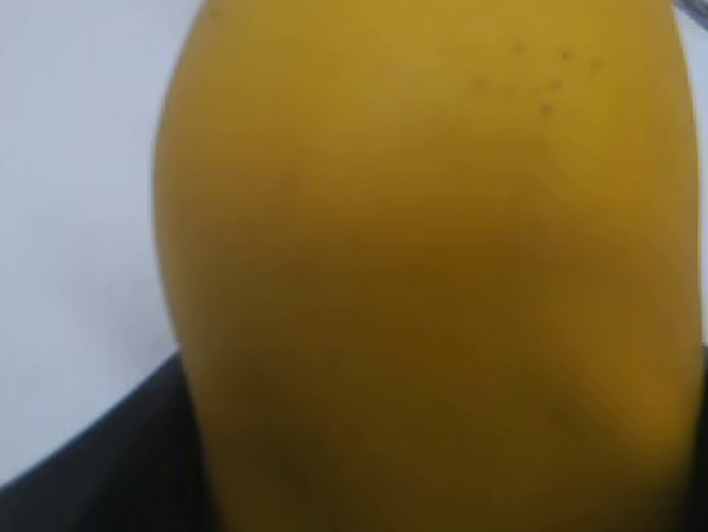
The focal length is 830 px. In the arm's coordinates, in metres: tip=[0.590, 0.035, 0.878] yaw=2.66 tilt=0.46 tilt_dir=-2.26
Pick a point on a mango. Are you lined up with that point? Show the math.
Mango: at (434, 239)
Spot straight below the gripper: (446, 421)
Error right in the picture ≈ -0.006 m
Error up in the picture ≈ 0.025 m
Picture right, in the arm's axes = (cos(yaw), sin(yaw)) = (cos(2.66), sin(2.66)) = (-0.886, 0.463)
Picture up, in the arm's axes = (-sin(yaw), cos(yaw)) = (-0.463, -0.886)
Move = error right · picture right + error up · picture up = -0.006 · (-0.886, 0.463) + 0.025 · (-0.463, -0.886) = (-0.006, -0.025) m
Target = tip + move = (0.590, 0.035) + (-0.006, -0.025) = (0.584, 0.010) m
Distance to move = √((-0.006)² + (-0.025)²) = 0.026 m
Lined up (within 0.02 m)? 0.026 ≥ 0.02, so no
